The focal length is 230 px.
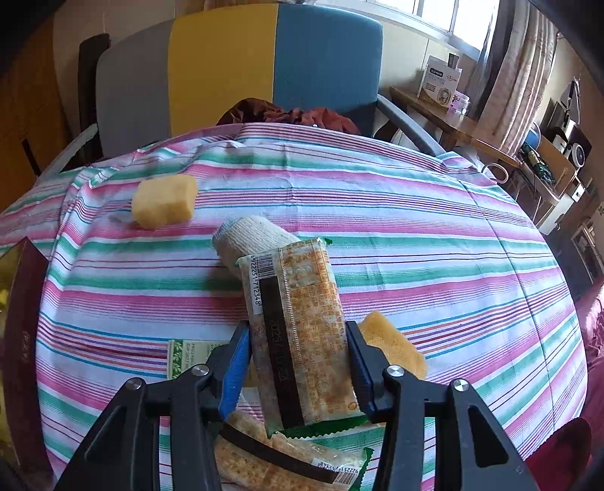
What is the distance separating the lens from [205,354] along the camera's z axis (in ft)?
0.426

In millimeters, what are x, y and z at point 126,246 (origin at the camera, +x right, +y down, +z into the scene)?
(-185, -19, 202)

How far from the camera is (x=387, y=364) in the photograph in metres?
0.081

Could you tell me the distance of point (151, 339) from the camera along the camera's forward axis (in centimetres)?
15.6

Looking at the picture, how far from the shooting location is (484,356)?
165 mm

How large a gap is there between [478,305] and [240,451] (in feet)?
0.874

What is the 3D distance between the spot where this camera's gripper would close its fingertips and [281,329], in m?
0.024

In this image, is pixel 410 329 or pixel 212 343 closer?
pixel 212 343

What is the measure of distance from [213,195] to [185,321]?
0.155 m

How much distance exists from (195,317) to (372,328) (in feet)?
0.442

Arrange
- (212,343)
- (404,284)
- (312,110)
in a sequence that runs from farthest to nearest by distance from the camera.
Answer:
1. (312,110)
2. (404,284)
3. (212,343)

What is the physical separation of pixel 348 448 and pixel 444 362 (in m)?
0.112

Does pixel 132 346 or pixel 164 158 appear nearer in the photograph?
pixel 132 346

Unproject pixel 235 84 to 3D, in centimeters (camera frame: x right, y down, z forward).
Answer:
(-20.5, -59.8, 58.5)

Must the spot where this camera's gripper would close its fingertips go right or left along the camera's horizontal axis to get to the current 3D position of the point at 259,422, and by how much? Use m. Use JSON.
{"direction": "left", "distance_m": 0.025}

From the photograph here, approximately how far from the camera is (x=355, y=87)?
2.025 ft

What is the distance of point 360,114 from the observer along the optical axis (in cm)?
69.3

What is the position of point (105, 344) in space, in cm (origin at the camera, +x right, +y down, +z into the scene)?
(-16.8, 7.0, 14.3)

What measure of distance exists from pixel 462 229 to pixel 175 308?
362mm

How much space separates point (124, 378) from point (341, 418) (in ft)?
0.547

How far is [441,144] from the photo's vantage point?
0.604 m

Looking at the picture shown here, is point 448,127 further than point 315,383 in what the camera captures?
Yes

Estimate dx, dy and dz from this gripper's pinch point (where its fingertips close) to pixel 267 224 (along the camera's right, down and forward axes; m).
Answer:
(-0.025, -0.069, 0.058)

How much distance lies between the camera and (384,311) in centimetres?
19.2

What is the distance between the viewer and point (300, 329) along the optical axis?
0.106 meters

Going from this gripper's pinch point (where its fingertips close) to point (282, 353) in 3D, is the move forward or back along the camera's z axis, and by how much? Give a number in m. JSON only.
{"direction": "back", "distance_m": 0.026}

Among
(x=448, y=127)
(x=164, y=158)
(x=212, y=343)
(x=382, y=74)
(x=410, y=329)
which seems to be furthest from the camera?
(x=382, y=74)
